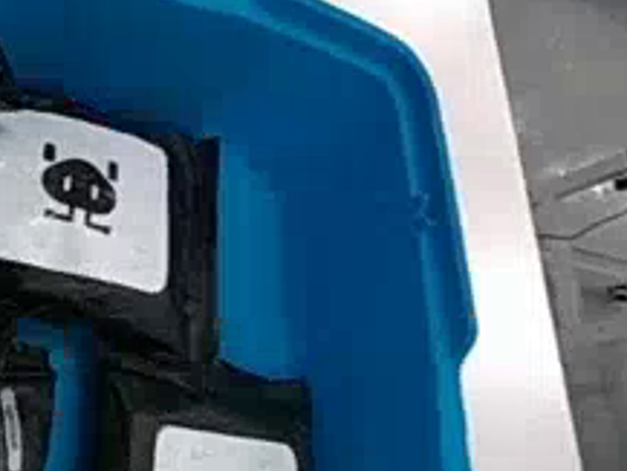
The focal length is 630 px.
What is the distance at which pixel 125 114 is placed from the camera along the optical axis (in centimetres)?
24.1

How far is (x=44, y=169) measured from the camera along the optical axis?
7.08 inches

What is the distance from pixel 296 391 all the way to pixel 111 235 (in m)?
0.102

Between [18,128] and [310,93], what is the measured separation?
0.381 ft

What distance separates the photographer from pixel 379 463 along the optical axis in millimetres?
231

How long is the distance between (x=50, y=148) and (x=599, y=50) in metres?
2.881

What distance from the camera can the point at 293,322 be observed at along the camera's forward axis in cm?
26.7

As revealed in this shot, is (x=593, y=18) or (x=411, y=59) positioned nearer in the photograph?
(x=411, y=59)

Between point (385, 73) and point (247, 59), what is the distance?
0.058m

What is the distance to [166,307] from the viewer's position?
0.196 m

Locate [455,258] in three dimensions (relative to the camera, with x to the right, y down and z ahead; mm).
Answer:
(49, 8, 235)

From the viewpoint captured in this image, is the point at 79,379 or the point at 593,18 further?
the point at 593,18

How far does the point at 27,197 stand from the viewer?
173 mm

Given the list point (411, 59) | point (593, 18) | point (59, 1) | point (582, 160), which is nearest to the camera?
point (59, 1)

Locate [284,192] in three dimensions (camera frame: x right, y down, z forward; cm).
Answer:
(-1.4, -2.0, 28.3)

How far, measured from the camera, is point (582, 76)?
2.511 m

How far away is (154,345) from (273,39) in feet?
0.376

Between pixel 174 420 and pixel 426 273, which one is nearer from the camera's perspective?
pixel 174 420

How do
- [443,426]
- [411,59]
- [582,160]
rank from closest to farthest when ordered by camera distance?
[443,426], [411,59], [582,160]

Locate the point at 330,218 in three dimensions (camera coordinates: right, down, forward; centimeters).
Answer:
(0.6, -0.8, 26.7)

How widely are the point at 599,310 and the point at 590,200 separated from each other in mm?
410

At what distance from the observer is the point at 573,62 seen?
249.6 cm

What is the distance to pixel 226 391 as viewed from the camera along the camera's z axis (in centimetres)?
22.0
